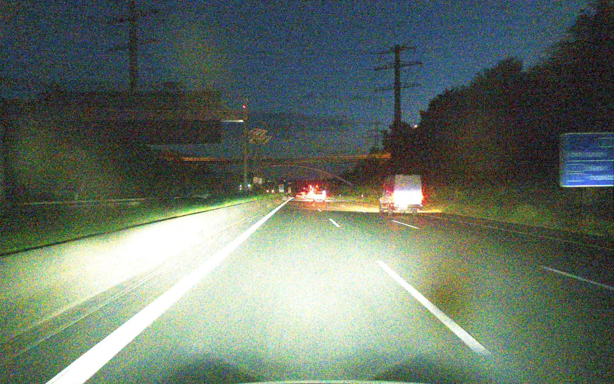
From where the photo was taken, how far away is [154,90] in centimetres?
4304

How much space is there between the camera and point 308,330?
5611mm

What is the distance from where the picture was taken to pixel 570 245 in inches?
617

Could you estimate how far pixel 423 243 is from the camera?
15.5 metres

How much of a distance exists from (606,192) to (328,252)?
22.4 meters

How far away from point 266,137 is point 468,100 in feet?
89.5

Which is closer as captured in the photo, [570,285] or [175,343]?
[175,343]

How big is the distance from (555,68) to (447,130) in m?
25.9

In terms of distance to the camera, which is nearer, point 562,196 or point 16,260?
point 16,260

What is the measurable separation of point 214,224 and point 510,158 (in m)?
33.9

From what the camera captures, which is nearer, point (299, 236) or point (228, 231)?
point (299, 236)

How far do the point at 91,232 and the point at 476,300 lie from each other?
19.6 feet

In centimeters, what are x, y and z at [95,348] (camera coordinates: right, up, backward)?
(-204, -143, -486)

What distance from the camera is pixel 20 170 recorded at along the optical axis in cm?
5083

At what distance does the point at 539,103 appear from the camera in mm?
49885

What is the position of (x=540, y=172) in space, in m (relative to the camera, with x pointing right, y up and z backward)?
(16.84, 1.17, -38.00)

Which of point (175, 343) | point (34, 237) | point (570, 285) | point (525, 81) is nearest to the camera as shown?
point (175, 343)

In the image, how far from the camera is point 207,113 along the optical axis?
4168cm

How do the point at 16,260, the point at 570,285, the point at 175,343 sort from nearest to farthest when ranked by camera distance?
1. the point at 175,343
2. the point at 16,260
3. the point at 570,285

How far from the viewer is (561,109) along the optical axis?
144 ft

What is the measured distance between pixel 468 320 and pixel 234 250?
26.2ft

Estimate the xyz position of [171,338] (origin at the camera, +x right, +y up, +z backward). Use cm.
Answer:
(-144, -146, -531)

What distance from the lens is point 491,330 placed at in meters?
5.79
